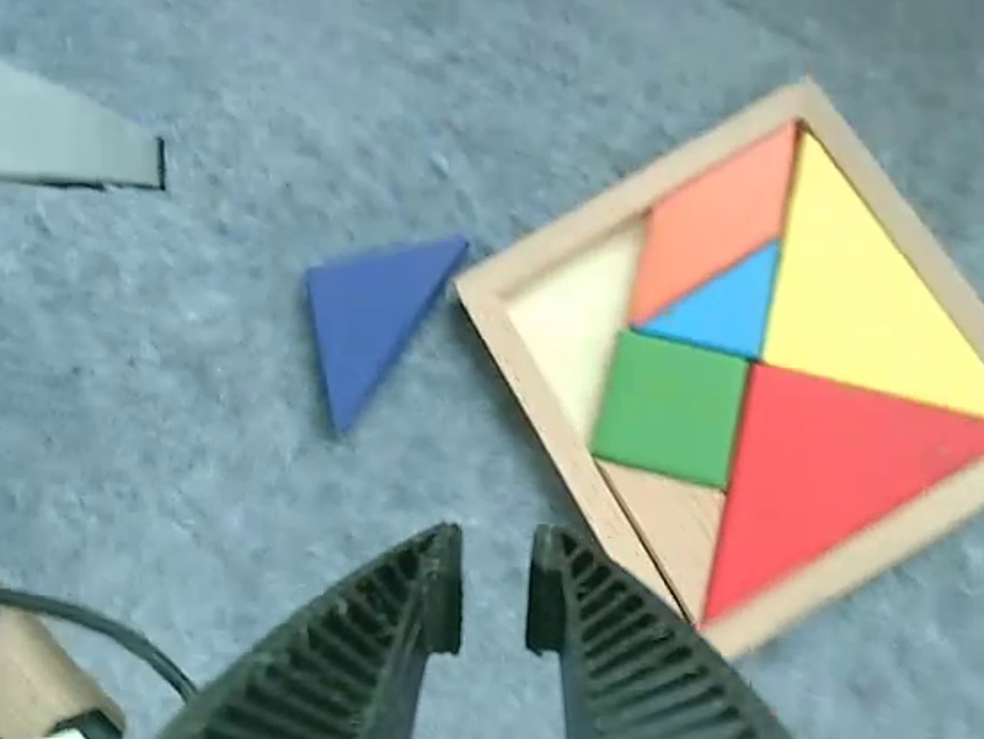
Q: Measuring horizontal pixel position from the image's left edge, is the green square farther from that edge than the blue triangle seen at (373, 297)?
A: yes
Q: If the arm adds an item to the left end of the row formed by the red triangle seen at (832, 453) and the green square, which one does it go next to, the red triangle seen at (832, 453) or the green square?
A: the green square
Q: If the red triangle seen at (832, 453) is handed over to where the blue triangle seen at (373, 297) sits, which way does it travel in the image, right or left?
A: left
